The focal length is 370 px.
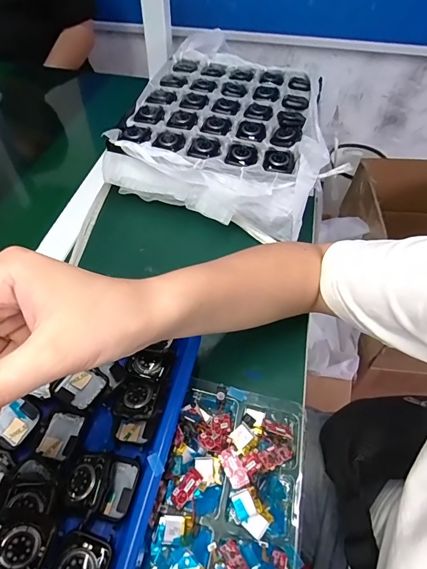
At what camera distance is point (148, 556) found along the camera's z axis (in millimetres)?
266

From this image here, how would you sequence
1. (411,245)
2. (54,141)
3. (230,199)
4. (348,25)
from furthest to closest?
(54,141)
(348,25)
(230,199)
(411,245)

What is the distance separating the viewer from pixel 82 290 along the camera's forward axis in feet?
0.61

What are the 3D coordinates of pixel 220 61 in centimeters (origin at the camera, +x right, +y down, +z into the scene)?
(1.1, -35.8, 59.4)

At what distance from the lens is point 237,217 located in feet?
1.50

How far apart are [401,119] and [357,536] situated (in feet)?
3.44

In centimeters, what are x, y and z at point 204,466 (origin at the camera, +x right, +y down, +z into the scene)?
(-0.7, 14.5, 29.5)

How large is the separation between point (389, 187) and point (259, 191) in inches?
25.22

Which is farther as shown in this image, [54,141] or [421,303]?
[54,141]

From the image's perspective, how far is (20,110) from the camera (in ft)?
3.75

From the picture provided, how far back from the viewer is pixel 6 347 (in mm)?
203

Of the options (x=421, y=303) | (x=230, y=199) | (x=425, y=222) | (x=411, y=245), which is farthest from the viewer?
(x=425, y=222)

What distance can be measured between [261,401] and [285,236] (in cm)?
21.0

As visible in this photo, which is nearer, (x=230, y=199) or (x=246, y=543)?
(x=246, y=543)

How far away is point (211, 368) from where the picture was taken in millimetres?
361

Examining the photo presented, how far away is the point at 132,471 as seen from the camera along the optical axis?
0.28 meters

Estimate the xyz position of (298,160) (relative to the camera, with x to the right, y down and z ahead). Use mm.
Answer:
(101, -146, 436)

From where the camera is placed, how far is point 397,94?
96.0 cm

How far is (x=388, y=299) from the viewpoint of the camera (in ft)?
0.92

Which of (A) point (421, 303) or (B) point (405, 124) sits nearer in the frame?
(A) point (421, 303)

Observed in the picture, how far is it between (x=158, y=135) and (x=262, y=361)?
0.32 m

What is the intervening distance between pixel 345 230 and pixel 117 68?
84.4 cm

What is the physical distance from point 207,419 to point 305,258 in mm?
167
